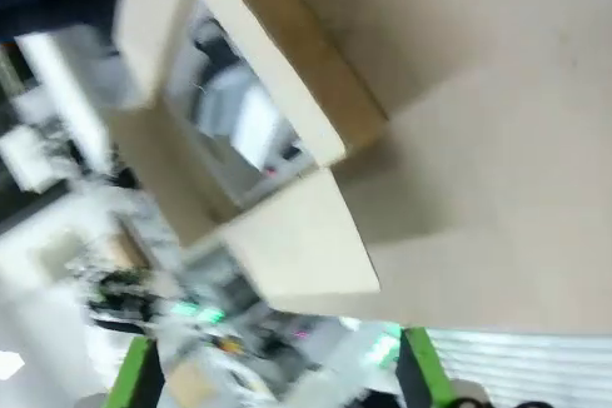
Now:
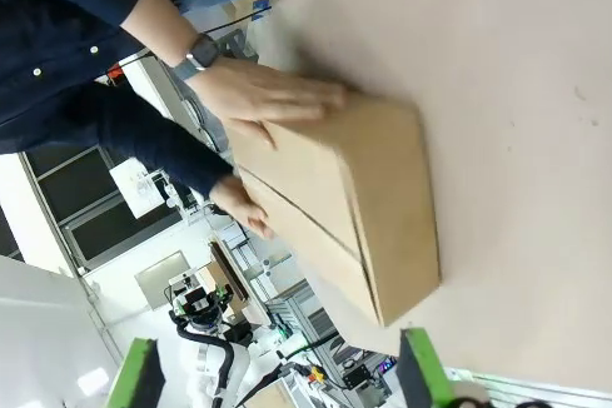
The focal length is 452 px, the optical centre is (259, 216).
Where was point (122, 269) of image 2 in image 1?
[14, 244]
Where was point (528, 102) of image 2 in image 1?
[511, 42]
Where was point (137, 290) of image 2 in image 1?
[33, 266]
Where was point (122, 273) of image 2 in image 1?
[15, 248]
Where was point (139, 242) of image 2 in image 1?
[30, 214]
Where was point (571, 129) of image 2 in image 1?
[554, 70]
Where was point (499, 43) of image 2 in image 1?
out of view
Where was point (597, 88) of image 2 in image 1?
[586, 32]
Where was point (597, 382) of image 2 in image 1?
[561, 322]
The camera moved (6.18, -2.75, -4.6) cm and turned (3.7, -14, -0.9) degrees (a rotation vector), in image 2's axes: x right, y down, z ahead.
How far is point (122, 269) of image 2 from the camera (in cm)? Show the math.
In image 1: (14, 244)
Lens distortion: too large to triangulate
Depth ≈ 534.1 cm
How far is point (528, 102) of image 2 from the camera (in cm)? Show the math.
In image 1: (511, 42)
Lens distortion: too large to triangulate
Depth ≈ 29.6 cm
